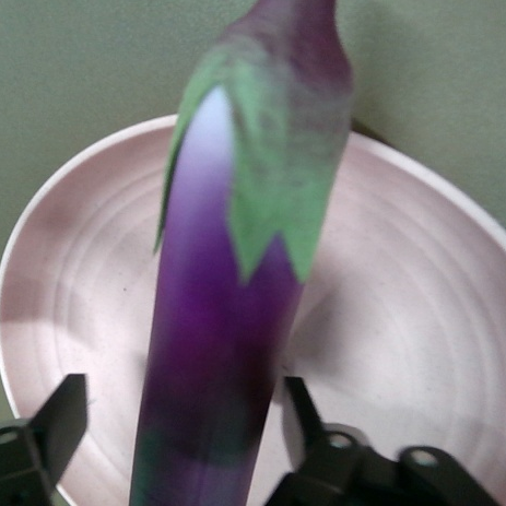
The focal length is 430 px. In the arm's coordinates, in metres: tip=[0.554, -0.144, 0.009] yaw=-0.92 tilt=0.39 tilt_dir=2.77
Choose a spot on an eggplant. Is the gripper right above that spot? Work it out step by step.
Eggplant: at (220, 352)
Going straight down, the gripper lands at: (184, 408)
Gap right in the image ≈ 0.030 m
Gap up in the image ≈ 0.054 m
Image right, in the arm's axes = (cos(yaw), sin(yaw)) = (cos(-0.92), sin(-0.92)) = (0.606, -0.796)
Image up, in the arm's axes = (-sin(yaw), cos(yaw)) = (0.796, 0.606)
Move = gap right × image right + gap up × image up = 0.030 × (0.606, -0.796) + 0.054 × (0.796, 0.606) = (0.061, 0.009) m
New position = tip + move = (0.554, -0.144) + (0.061, 0.009) = (0.615, -0.135) m
Length of the move = √(0.061² + 0.009²) = 0.062 m
Lined up (within 0.02 m)? 0.062 ≥ 0.02, so no
